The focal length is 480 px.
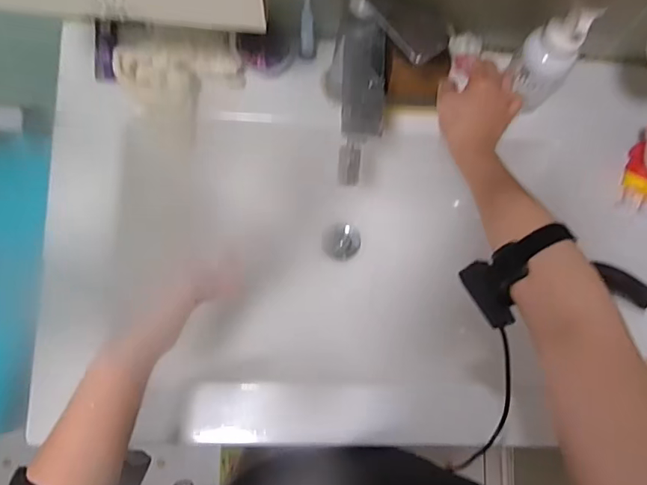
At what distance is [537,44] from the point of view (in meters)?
0.554

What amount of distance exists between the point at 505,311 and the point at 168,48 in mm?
464

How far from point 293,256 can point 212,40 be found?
0.289m

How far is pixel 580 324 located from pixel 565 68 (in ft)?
1.066

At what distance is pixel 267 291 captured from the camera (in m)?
0.703

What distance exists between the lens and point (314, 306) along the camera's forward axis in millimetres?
718

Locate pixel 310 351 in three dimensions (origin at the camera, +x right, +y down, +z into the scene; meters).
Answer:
(-0.019, 0.168, 0.711)

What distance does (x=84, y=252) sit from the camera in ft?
1.943

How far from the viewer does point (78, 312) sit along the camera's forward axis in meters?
0.577

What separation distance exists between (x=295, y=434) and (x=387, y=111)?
47.3 cm

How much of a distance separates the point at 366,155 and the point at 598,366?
17.26 inches

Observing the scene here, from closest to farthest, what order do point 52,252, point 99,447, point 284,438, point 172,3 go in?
point 99,447 → point 172,3 → point 52,252 → point 284,438

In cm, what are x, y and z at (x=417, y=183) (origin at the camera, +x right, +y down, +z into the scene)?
(13.4, -7.8, 68.5)

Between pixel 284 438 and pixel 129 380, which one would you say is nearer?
pixel 129 380

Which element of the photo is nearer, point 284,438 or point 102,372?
point 102,372

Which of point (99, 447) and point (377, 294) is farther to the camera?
point (377, 294)

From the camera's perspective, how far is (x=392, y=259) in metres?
0.709

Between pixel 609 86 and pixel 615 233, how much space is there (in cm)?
18.8

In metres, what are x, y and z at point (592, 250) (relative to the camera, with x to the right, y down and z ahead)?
(0.355, 0.014, 0.620)

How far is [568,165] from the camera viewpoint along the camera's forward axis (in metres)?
0.633

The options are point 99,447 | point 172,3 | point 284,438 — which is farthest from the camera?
point 284,438

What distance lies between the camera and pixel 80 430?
0.366m

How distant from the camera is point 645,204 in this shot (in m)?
0.608
